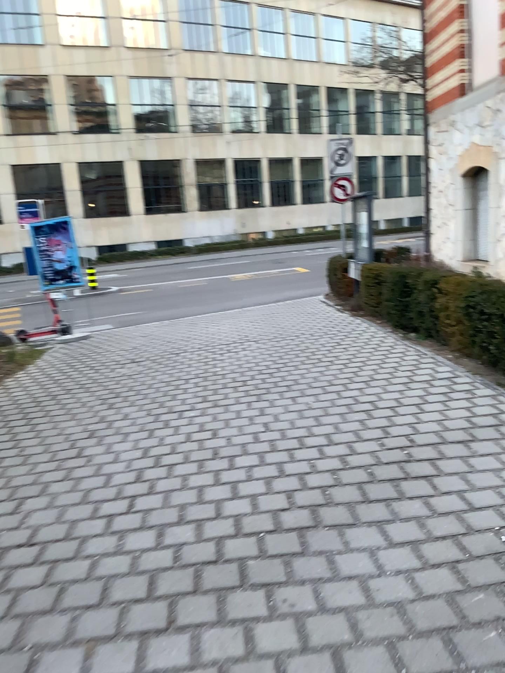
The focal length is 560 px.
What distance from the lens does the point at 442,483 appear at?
3094 millimetres

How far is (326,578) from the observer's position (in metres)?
2.38

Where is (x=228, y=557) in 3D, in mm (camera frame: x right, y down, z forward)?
(-104, 1055, 2588)

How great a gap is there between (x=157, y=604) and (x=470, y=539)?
4.70ft

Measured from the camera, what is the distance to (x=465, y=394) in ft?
14.9

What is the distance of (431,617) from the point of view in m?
2.10

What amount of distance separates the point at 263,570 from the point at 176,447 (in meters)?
1.66

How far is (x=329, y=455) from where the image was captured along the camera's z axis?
3617mm

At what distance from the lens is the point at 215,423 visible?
14.6 ft

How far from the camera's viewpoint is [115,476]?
3.61 m

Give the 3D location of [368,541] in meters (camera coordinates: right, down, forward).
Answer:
(0.55, 1.00, 2.63)

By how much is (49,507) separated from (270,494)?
1293 mm

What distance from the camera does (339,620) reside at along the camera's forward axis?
2.12 m

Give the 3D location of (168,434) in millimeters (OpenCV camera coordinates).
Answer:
(-638, 805, 4305)

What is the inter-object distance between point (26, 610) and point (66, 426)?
99.2 inches

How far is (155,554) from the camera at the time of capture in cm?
266

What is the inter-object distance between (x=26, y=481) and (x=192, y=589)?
179cm
